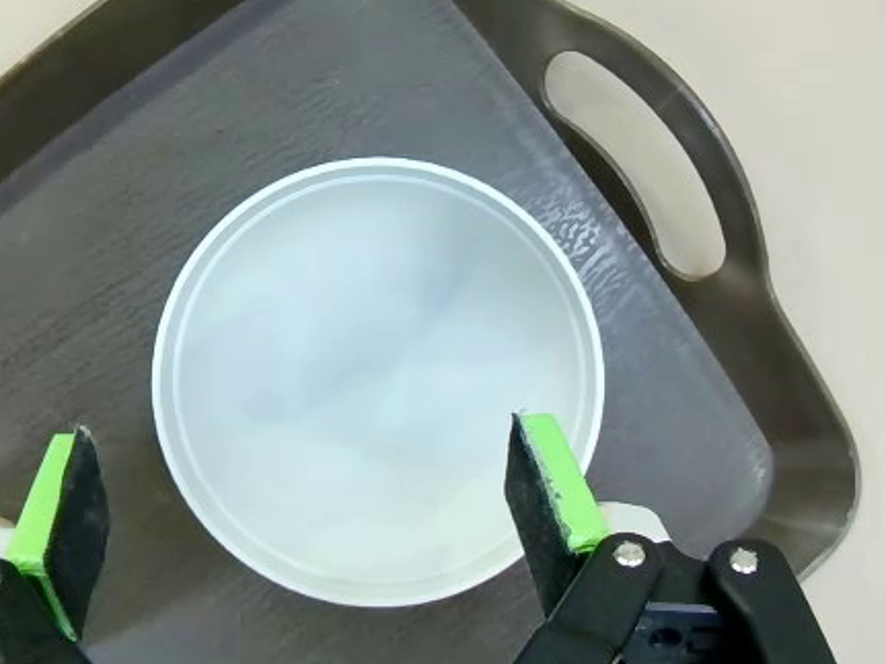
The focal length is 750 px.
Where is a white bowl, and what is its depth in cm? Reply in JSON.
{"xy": [373, 358], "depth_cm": 22.6}
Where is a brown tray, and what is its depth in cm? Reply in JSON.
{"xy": [704, 144], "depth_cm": 20.3}
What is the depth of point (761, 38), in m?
0.242
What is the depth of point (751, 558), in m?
0.090
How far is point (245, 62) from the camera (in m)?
0.252
